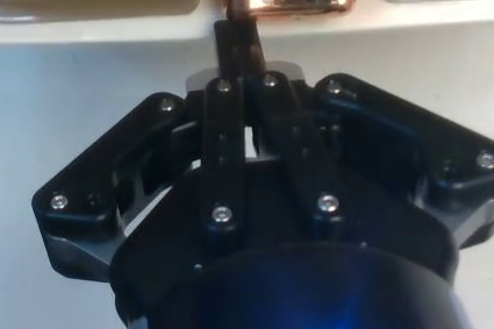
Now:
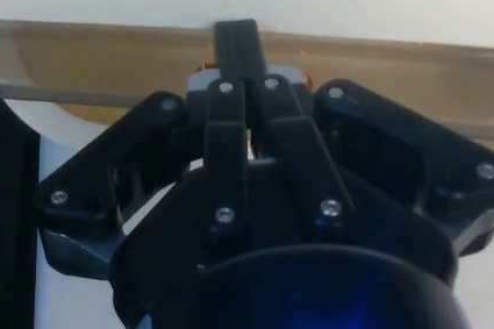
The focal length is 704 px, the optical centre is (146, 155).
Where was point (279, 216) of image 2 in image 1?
moved
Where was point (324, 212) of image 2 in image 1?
moved
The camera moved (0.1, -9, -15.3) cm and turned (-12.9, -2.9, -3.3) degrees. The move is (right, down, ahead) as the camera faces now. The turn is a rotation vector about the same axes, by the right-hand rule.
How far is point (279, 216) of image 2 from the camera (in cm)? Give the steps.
Same point in image 1: it moved, so can't triangulate
Estimated depth: about 14.5 cm
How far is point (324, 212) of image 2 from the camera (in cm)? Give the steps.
Same point in image 1: it moved, so can't triangulate
Estimated depth: about 13.9 cm
